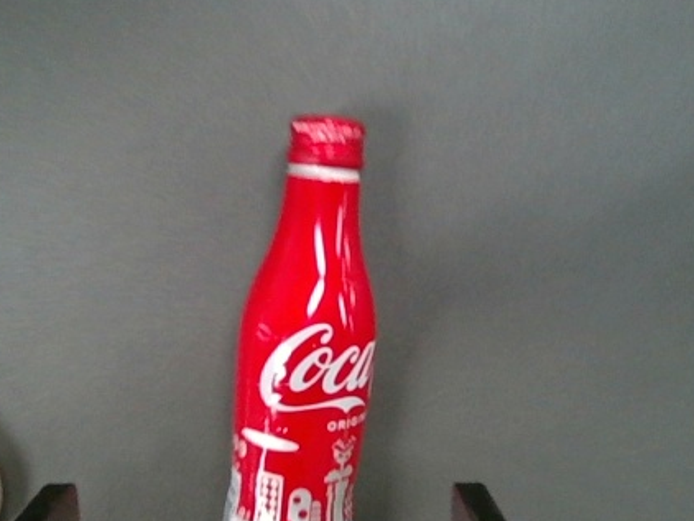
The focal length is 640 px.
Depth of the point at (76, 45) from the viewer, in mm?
Approx. 241 millimeters
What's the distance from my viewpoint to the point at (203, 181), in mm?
Approx. 250 millimeters
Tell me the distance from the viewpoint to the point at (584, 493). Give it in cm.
Approx. 27.6 centimeters
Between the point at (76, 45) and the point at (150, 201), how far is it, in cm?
Approx. 6.7 centimeters
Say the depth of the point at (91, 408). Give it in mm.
Approx. 258 millimeters
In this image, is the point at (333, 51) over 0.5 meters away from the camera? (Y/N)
N
